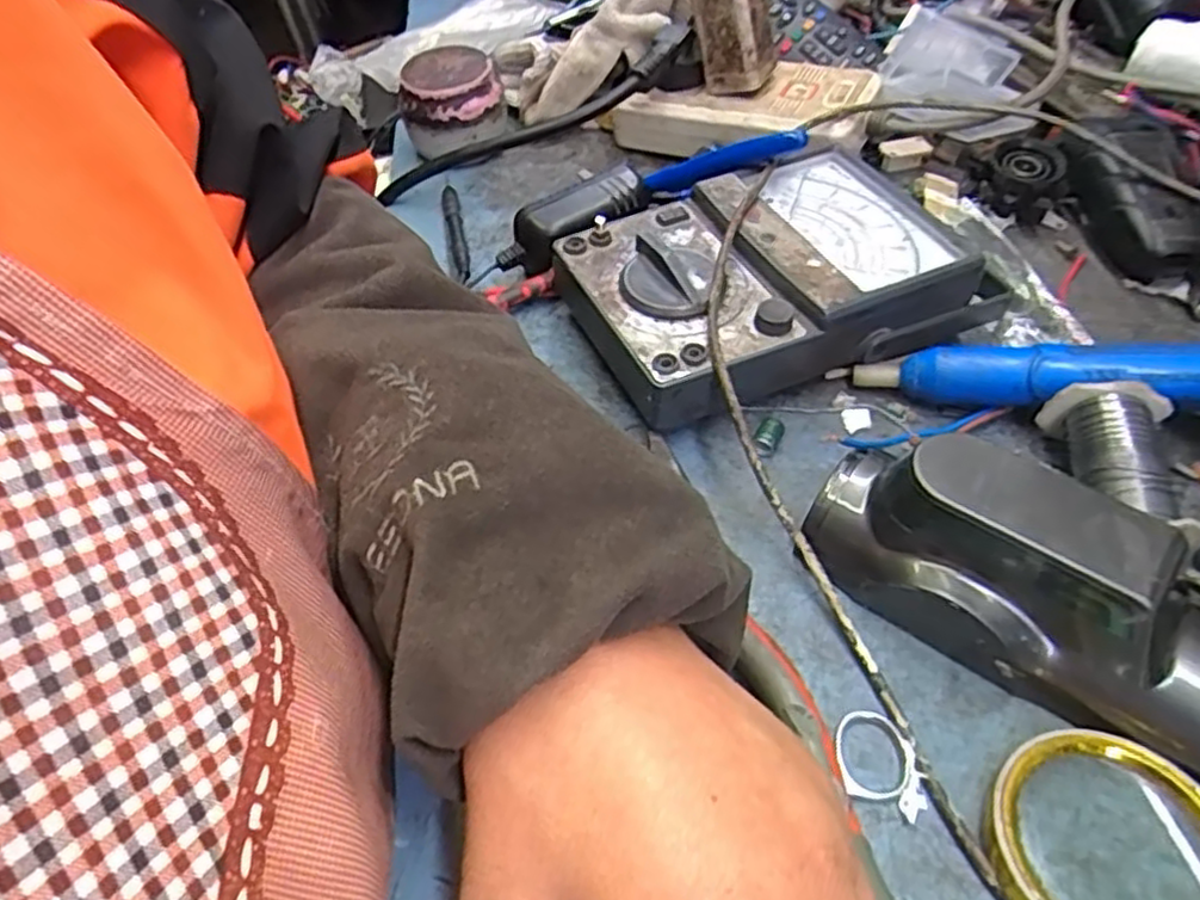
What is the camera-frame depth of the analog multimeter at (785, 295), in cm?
38.0
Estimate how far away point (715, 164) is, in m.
0.403
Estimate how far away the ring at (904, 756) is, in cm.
25.6
